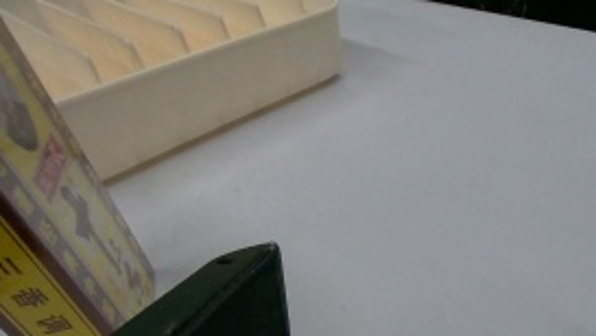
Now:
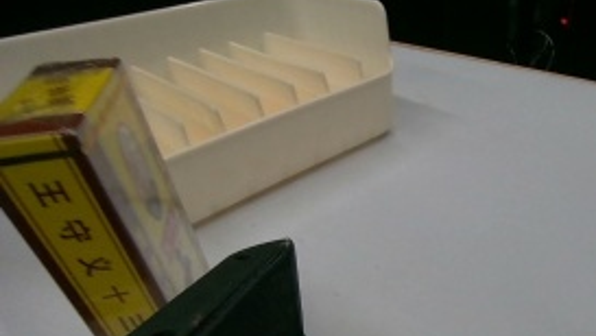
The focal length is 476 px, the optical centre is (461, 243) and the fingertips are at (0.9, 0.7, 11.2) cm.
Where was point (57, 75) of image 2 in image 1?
out of view
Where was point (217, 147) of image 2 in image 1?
[134, 86]
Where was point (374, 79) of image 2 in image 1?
[316, 14]
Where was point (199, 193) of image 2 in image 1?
[118, 139]
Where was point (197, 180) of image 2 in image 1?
[114, 124]
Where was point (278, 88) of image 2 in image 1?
[205, 22]
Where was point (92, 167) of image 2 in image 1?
out of view
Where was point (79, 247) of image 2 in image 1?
out of view
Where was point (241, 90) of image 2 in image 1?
[161, 23]
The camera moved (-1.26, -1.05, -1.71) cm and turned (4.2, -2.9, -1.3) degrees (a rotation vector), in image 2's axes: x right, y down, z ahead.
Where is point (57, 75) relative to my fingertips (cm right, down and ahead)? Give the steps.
Same point in image 1: out of view, so can't triangulate
Depth by eye: about 13.9 cm
Right of the camera = (x - centre x) * depth / focal length = (57 - 461) * 13.9 / 476 = -11.8 cm
Down from the camera = (y - centre y) * depth / focal length = (75 - 243) * 13.9 / 476 = -4.9 cm
From the fingertips = (right, down, depth) - fingertips = (-11.8, -4.9, 13.9) - (0.9, 0.7, 11.2) = (-12.7, -5.6, 2.7) cm
If I closed now, would that point be between the fingertips? no
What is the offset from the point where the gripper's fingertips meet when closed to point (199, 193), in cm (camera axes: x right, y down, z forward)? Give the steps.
Same point in image 1: (118, 139)
Lens distortion: small
Corrected for the turn = (118, 139) rotated by (-4.2, 2.9, 1.3) degrees = (159, 171)
Shift in x = 159 - 199 = -40 px
Pixels from centre = 159 - 461 = -302 px
Depth = (focal length * move right - pixels from centre * move ahead) / shift = (476 * (-1.26) - (-302) * (-1.71)) / (-40) = (-599.76 - 516.42) / (-40) = -1116.18 / (-40) = 27.9 cm
Right of the camera = (x - centre x) * depth / focal length = (199 - 461) * 27.9 / 476 = -15.4 cm
Down from the camera = (y - centre y) * depth / focal length = (193 - 243) * 27.9 / 476 = -2.9 cm
From the fingertips = (right, down, depth) - fingertips = (-15.4, -2.9, 27.9) - (0.9, 0.7, 11.2) = (-16.3, -3.6, 16.7) cm
If I closed now, would that point be between the fingertips? no
